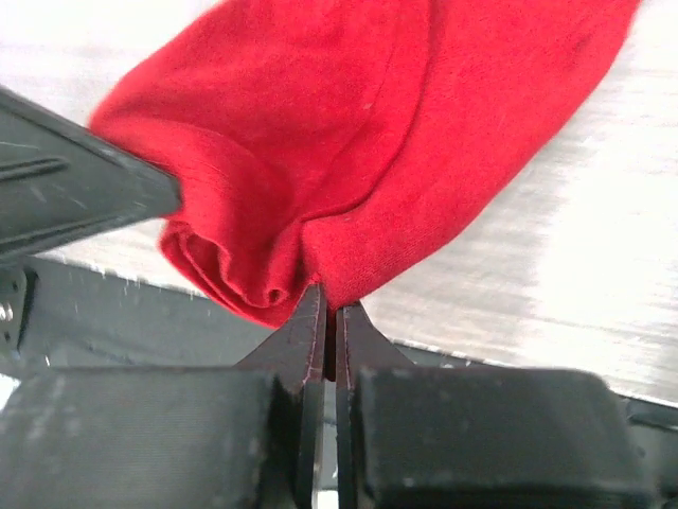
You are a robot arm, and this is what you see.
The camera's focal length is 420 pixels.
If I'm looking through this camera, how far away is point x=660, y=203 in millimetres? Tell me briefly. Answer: The scene depth at point x=660, y=203 is 218 millimetres.
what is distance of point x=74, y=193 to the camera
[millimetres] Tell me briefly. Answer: Point x=74, y=193 lies at roughly 134 millimetres from the camera.
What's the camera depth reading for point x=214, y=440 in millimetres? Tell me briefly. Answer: The scene depth at point x=214, y=440 is 36 millimetres.
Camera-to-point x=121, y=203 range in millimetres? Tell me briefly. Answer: The camera sees point x=121, y=203 at a depth of 142 millimetres.
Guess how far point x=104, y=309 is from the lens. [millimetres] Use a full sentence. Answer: Relative to the camera, point x=104, y=309 sits at a depth of 311 millimetres.
